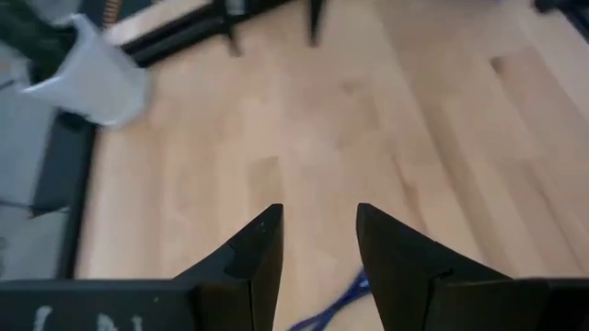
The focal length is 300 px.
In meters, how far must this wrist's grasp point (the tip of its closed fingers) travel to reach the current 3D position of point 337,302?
0.227

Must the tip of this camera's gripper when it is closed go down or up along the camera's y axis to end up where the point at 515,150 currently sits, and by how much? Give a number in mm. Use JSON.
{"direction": "up", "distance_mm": 37}

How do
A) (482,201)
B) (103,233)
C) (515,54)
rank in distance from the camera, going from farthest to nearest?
(103,233), (515,54), (482,201)

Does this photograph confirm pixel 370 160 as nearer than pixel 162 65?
Yes

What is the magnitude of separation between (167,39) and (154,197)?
1.009ft

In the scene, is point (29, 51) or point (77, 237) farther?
point (77, 237)

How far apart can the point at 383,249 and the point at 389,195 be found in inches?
9.87

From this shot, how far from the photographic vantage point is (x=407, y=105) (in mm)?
358

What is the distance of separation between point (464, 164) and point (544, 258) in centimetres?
10.7

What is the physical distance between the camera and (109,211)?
47.2cm

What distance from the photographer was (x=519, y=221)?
0.275 m

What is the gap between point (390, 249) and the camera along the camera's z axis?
81 millimetres

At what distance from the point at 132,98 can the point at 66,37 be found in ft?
0.389

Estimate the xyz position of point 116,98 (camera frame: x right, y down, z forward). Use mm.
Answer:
(-297, -115, 486)

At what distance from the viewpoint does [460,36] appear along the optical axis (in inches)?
14.46

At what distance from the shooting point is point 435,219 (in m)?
0.301

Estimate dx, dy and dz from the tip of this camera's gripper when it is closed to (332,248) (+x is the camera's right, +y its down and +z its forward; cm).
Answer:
(2.9, 6.9, 21.6)

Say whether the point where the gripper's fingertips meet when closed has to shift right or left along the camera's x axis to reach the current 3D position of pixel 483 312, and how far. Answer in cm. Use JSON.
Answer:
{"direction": "right", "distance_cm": 2.0}

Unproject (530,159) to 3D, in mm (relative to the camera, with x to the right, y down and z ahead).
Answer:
(231, -9, 291)

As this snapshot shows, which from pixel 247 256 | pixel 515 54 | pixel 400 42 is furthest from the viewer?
pixel 400 42

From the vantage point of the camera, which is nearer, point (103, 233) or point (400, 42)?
point (400, 42)

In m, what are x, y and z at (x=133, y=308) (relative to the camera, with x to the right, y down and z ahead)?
(-0.020, 0.017, 0.036)

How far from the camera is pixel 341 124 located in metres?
0.380

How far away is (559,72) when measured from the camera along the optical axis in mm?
313

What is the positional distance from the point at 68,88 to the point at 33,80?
0.065m

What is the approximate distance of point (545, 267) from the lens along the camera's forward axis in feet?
0.841

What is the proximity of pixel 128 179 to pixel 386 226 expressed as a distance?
1.634ft
